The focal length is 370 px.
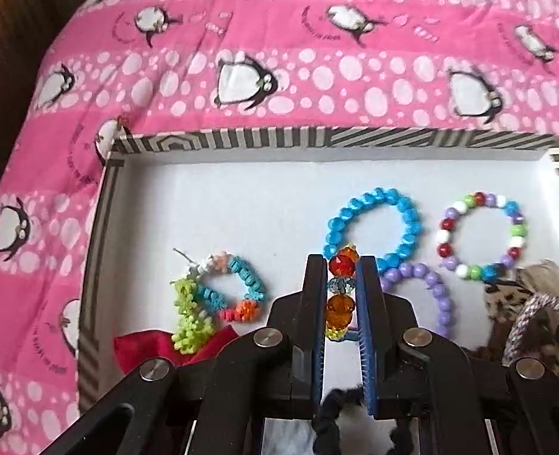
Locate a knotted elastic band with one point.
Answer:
[247, 286]

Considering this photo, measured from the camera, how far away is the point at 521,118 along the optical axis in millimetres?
256

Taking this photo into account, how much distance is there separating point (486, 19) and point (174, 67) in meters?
0.297

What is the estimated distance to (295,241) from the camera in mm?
231

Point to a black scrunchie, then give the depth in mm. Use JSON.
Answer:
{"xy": [390, 453], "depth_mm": 165}

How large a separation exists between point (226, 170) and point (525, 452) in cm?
23.4

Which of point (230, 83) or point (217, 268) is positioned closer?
point (217, 268)

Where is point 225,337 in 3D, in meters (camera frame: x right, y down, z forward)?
(-0.030, 0.059, 0.191)

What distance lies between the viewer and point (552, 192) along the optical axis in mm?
226

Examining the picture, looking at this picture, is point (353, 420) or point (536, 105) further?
point (536, 105)

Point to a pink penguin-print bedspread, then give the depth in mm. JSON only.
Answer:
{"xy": [283, 59], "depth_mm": 280}

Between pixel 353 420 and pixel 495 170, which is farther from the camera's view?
pixel 495 170

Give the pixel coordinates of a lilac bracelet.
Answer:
[429, 283]

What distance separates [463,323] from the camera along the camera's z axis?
0.668ft

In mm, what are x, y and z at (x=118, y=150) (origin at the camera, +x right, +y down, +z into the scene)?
(-112, -48, 231)

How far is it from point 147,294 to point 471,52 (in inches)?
12.68

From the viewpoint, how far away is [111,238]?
222 mm

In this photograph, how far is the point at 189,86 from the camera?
278 millimetres

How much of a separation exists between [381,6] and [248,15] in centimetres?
12.5

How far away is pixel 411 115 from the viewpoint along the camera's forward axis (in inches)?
10.31

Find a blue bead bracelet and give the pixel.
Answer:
[405,217]

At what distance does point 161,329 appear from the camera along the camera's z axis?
214 mm
